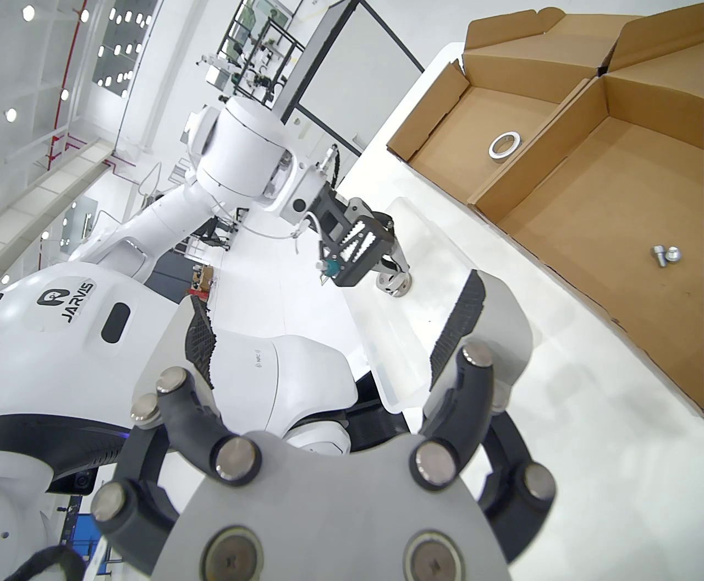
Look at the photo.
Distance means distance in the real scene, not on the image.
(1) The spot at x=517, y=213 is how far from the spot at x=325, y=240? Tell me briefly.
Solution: About 30.6 centimeters apart.
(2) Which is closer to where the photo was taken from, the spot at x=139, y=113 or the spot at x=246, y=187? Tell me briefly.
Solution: I'd say the spot at x=246, y=187.
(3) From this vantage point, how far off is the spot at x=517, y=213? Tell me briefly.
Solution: I'd say 37.4 centimeters.
